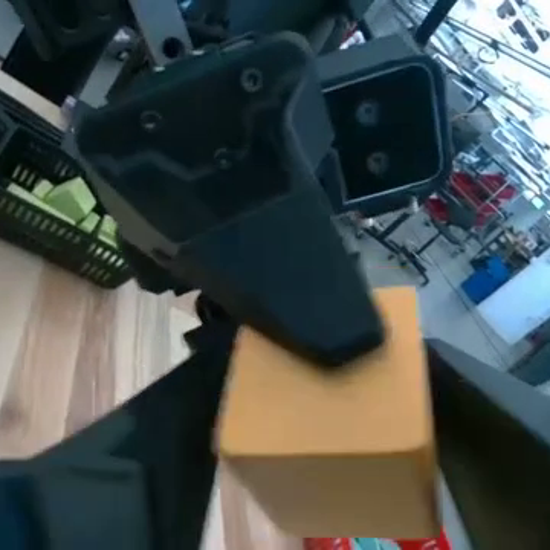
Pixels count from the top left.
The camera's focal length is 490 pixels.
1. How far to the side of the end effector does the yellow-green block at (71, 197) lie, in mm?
left: 197 millimeters
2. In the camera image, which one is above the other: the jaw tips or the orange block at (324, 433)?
the jaw tips
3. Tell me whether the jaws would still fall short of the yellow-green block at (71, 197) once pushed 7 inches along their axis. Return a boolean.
true
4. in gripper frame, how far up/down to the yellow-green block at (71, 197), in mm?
down: 32 millimeters
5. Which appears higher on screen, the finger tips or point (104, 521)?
the finger tips
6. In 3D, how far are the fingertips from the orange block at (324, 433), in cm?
4.1 centimeters
